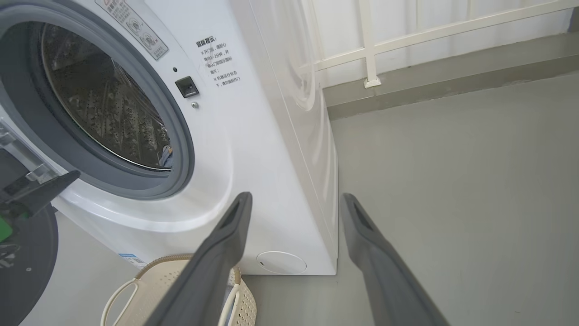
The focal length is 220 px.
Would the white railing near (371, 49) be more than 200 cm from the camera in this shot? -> No
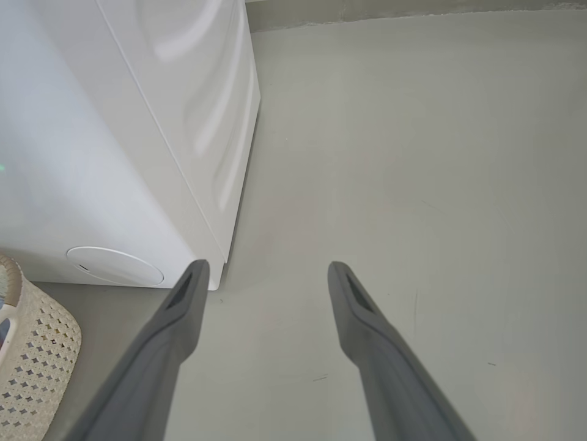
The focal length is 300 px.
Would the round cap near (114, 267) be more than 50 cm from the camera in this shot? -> No
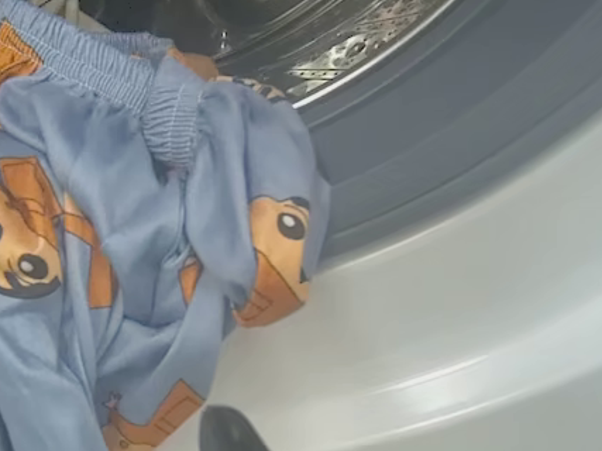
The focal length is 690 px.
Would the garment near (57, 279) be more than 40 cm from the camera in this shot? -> No
